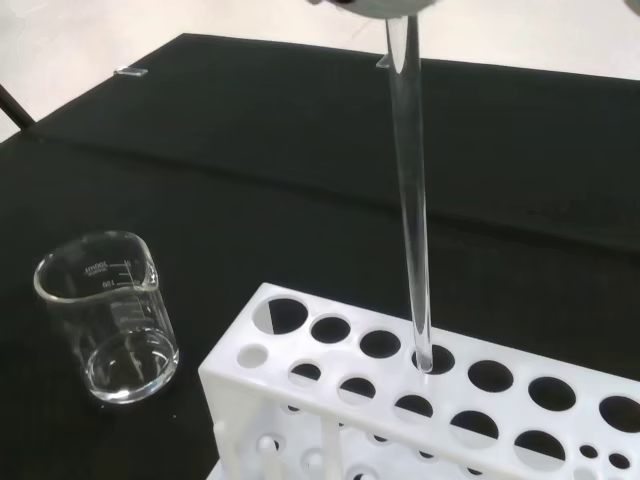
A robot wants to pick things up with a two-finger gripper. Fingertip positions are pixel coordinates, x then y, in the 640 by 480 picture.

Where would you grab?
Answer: [[43, 347], [178, 293]]

